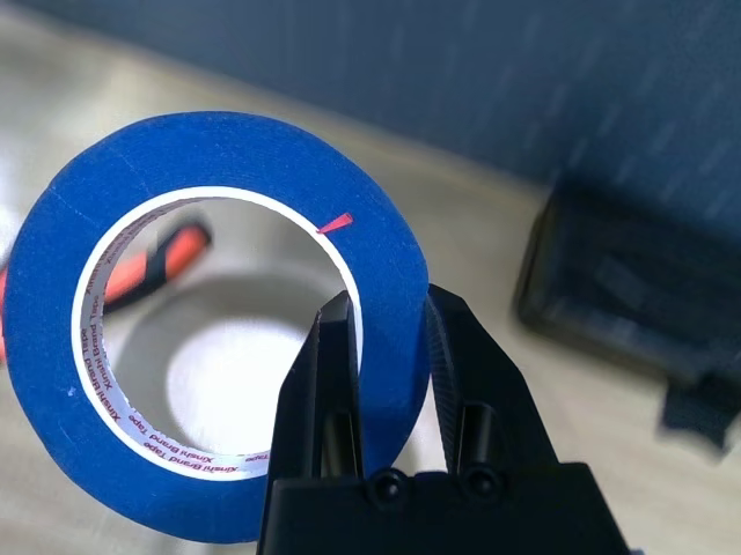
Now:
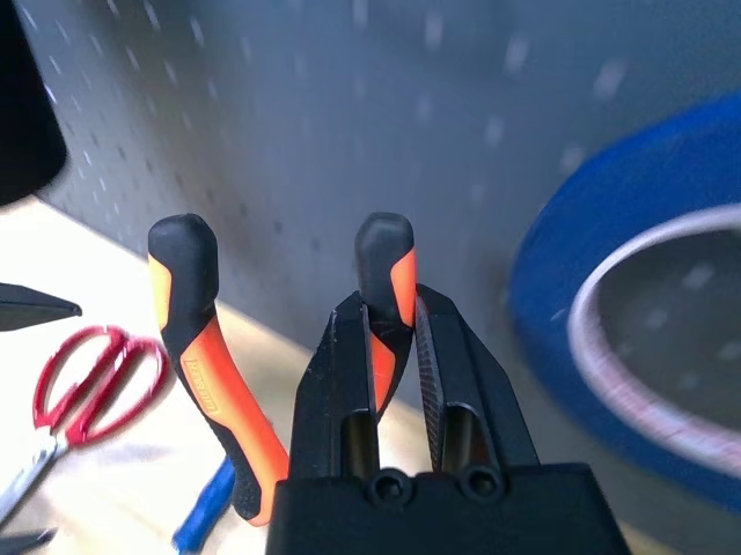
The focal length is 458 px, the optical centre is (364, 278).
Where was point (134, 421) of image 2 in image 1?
out of view
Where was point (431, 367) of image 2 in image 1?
on the gripper
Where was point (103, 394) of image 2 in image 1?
out of view
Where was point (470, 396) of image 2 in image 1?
on the gripper
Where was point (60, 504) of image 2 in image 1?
out of view
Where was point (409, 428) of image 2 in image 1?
[190, 80]
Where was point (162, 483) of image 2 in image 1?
out of view
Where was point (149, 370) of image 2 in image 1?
out of view
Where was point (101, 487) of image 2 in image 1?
out of view
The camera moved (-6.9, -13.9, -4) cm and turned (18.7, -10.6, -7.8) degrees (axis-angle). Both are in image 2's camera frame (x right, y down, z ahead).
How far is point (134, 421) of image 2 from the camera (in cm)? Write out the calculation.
Match in image 1: out of view, so can't triangulate
Depth by eye ≈ 32.1 cm
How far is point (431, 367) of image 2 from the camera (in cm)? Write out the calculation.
Match in image 1: it moves with the camera, so can't triangulate
Depth by eye ≈ 9.2 cm
